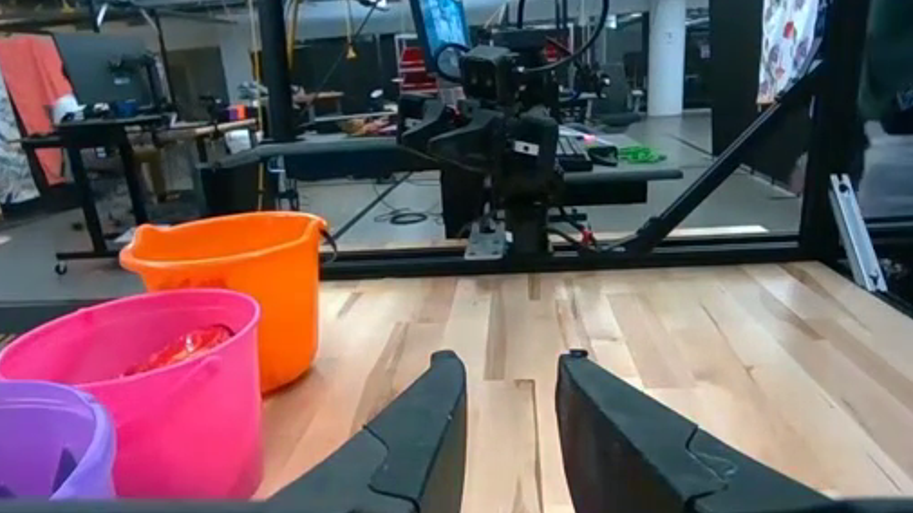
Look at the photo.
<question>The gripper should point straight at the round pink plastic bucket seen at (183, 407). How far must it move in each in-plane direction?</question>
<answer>15.8cm left, then 11.6cm down</answer>
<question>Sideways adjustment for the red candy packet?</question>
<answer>20.0cm left</answer>
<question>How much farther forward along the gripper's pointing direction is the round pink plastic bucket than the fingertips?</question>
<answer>around 17.1cm</answer>
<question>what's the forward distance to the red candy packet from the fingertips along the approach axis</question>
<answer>around 28.4cm</answer>
